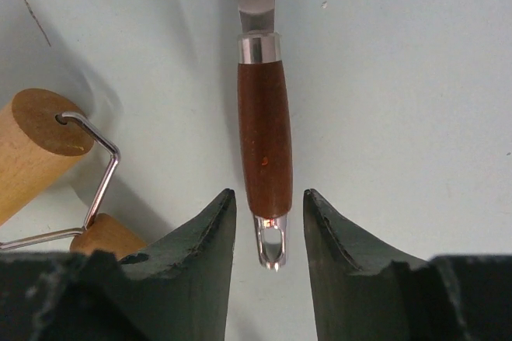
Forward distance along the gripper's axis, fingertips to the brown wooden handle at (261, 78)?
Answer: 4.0cm
Tell me the distance from the viewpoint to the tan wooden roller at (26, 148).
Answer: 14.6cm
to reach the tan wooden roller at (26, 148) do the jaws go right? Reply YES or NO.
Answer: NO
